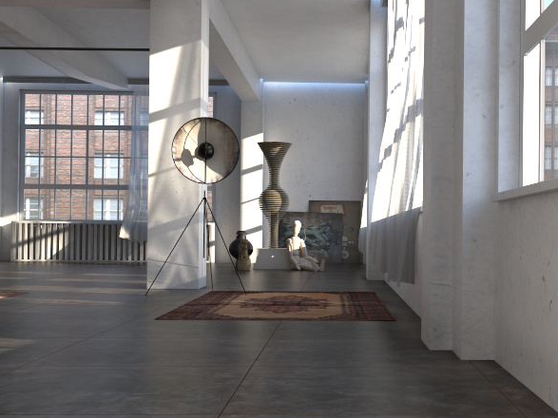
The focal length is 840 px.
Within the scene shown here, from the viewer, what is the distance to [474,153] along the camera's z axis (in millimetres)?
4332

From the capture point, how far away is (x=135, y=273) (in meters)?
13.6

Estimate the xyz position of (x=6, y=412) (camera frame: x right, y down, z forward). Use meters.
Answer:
(-0.97, 0.73, 3.13)

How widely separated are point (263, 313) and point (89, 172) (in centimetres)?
1301

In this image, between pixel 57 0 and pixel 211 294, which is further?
pixel 57 0

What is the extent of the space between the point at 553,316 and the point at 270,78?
15537 mm

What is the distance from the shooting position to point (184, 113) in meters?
9.91

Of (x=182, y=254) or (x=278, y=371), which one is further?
(x=182, y=254)

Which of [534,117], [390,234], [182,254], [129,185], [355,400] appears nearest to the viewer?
[355,400]

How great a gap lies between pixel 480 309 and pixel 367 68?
13.0 metres

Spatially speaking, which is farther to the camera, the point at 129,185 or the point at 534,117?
the point at 129,185

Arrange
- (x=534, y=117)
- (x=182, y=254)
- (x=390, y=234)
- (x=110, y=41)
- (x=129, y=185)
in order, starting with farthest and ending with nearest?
(x=129, y=185) > (x=110, y=41) > (x=182, y=254) > (x=390, y=234) > (x=534, y=117)

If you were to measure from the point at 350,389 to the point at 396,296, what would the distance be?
523 centimetres

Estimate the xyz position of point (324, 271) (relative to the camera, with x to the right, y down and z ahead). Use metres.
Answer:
(0.79, 1.08, 14.52)

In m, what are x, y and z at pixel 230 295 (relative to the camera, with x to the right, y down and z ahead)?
(-0.49, 0.89, 8.71)

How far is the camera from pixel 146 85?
1882 cm

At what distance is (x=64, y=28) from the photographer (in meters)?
14.3

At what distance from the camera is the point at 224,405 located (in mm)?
3218

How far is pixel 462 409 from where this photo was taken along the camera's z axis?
307 cm

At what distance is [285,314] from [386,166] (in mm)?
2834

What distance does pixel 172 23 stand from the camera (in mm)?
9951

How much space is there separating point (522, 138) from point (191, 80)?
6277 mm

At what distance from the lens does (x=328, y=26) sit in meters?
13.5
